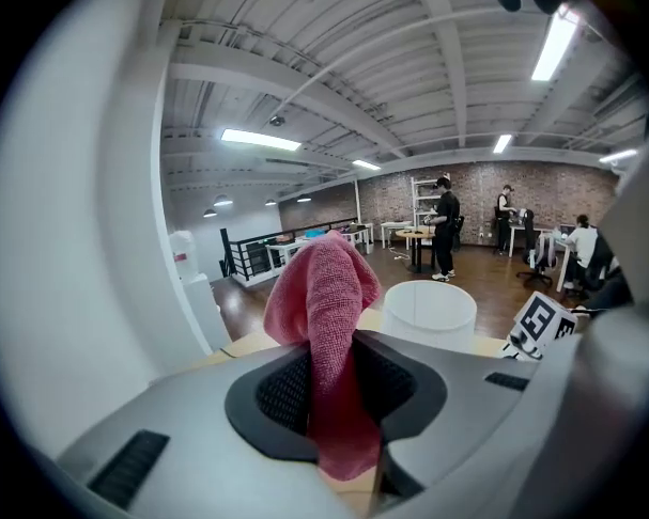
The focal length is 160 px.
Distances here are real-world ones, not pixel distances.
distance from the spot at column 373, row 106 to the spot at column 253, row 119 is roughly 2.06 m
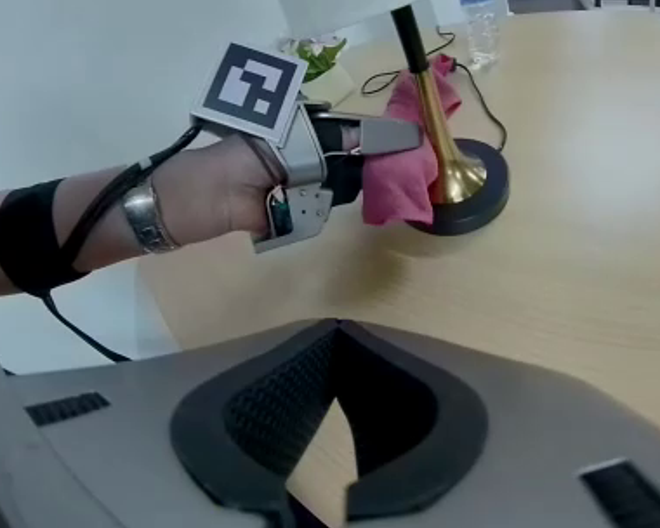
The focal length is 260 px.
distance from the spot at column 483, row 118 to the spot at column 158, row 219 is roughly 0.41 m
